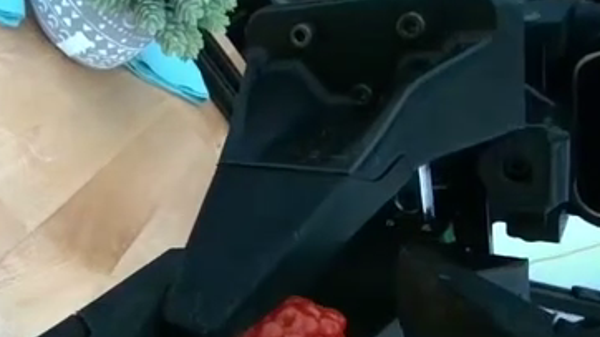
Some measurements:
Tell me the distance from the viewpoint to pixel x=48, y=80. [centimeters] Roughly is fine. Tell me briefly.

Looking through the camera, pixel x=48, y=80 is about 34 cm away.

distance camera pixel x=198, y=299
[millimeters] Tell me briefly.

Measured from the camera, pixel x=198, y=299 is 83 mm away.

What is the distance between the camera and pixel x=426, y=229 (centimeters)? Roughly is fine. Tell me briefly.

Pixel x=426, y=229 sits 15 cm from the camera.

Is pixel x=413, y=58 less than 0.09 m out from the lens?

Nope.

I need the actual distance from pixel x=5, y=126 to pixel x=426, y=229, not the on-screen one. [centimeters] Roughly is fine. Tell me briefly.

The segment joining pixel x=5, y=126 and pixel x=426, y=229 has a length of 24 cm.

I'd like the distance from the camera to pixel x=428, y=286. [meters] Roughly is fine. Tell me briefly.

Along the camera's viewing axis, pixel x=428, y=286 is 0.09 m out.

